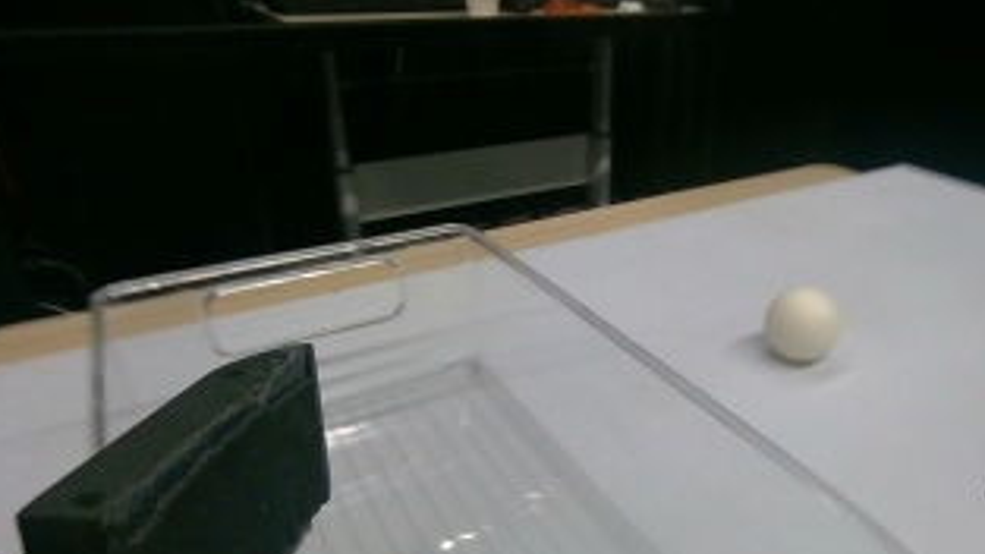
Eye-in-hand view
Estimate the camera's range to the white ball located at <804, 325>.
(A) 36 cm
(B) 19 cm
A
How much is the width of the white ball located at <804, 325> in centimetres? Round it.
4 cm
